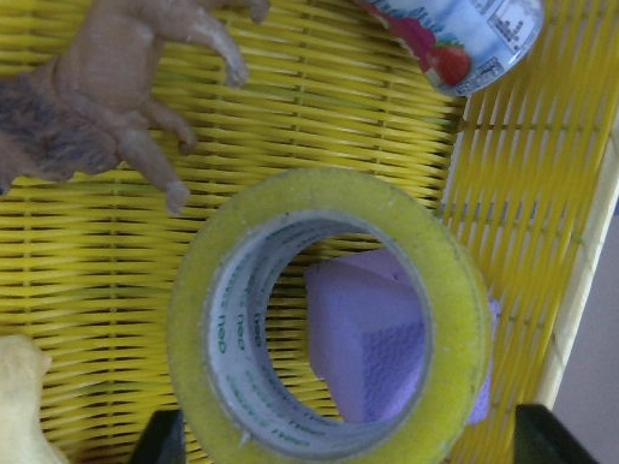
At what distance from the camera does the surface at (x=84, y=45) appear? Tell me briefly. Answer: About 17.4cm from the camera.
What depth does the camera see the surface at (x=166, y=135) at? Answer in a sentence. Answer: Its depth is about 21.4cm.
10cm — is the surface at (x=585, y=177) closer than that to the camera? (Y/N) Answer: N
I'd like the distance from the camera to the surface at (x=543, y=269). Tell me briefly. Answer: 24.0cm, roughly.
